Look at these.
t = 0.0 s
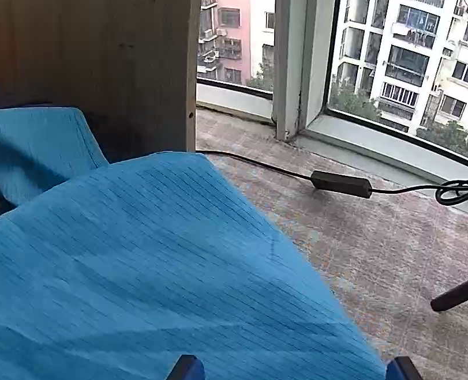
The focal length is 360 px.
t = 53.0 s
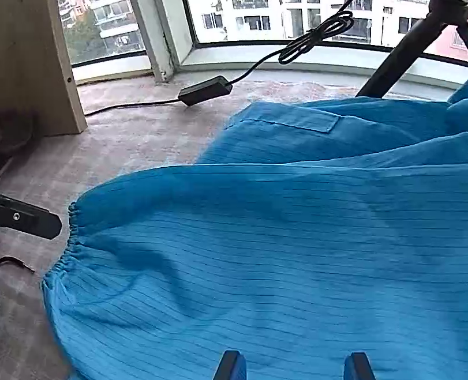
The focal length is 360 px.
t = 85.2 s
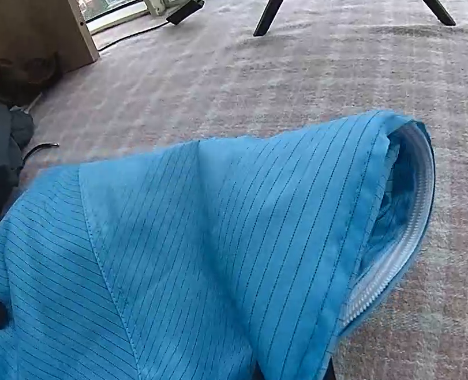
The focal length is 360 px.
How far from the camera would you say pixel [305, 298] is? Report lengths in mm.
About 94 mm
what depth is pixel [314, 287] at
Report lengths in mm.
About 94 mm
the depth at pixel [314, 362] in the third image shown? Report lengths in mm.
About 84 mm
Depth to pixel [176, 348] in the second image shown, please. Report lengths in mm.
About 181 mm
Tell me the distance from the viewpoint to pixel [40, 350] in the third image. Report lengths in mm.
About 166 mm
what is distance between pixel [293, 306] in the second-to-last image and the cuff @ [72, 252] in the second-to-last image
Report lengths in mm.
About 169 mm
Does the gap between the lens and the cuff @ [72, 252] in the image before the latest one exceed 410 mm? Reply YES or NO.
NO
